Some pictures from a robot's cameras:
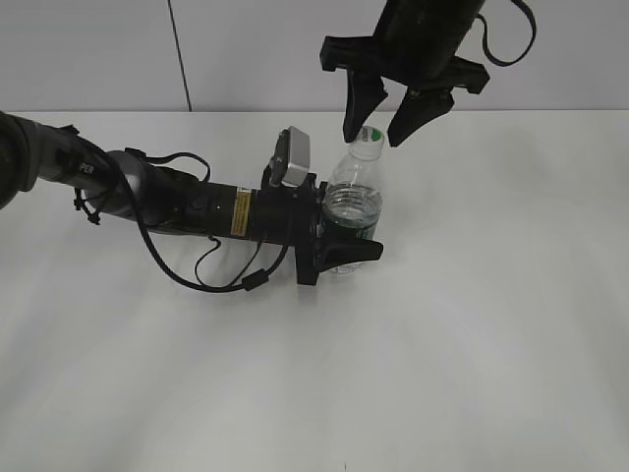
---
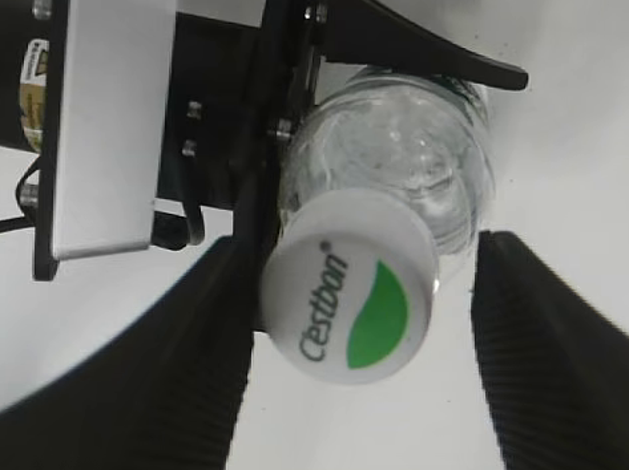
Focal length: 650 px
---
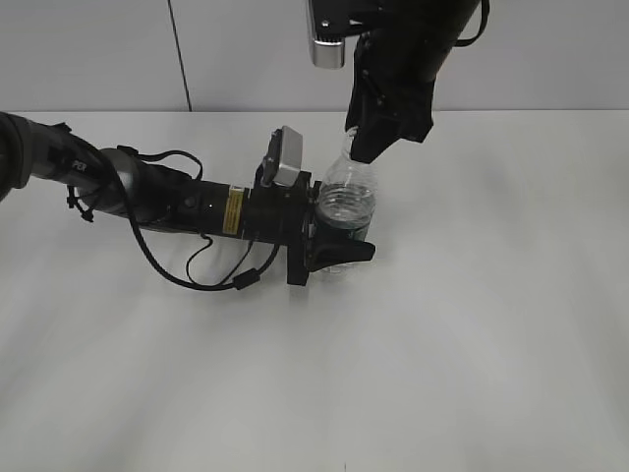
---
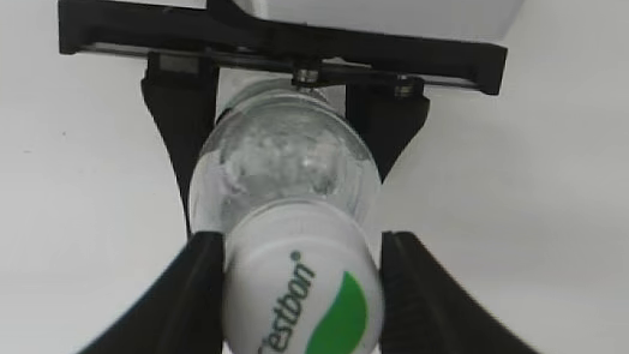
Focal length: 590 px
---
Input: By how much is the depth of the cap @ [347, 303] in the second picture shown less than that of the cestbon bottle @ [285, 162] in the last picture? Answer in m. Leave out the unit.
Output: 0.052
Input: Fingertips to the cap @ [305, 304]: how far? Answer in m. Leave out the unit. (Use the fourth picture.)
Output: 0.023
